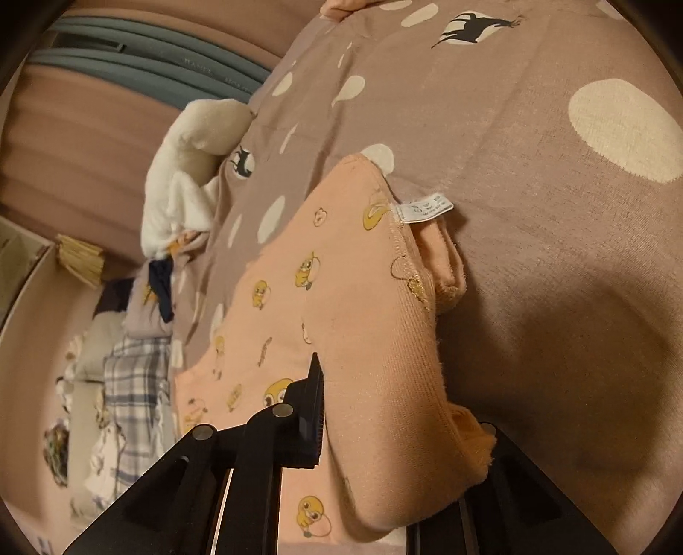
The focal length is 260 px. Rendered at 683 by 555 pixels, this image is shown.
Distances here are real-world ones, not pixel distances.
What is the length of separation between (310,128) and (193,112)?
1.107 feet

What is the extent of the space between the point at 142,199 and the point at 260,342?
1.542 m

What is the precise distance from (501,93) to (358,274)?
0.137m

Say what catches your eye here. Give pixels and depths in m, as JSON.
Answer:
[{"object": "white care label", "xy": [423, 209], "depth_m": 0.107}]

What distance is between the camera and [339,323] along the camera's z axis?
0.356 ft

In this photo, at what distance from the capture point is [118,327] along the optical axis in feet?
3.116

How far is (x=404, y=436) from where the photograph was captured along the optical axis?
64mm

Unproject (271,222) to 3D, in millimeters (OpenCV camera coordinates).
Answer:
(-86, -87, 310)

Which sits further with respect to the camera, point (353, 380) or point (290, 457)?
point (353, 380)

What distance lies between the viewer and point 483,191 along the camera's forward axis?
0.099 metres

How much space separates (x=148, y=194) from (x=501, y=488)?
822mm

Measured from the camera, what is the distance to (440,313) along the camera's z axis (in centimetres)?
9.8

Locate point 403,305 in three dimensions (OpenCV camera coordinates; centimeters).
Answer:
(2.1, 0.4, 8.6)

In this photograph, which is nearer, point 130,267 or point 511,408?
point 511,408

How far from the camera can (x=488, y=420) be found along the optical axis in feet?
0.236

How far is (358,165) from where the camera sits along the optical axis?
6.41 inches

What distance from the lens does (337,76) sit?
0.315 meters

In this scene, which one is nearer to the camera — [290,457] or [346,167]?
[290,457]
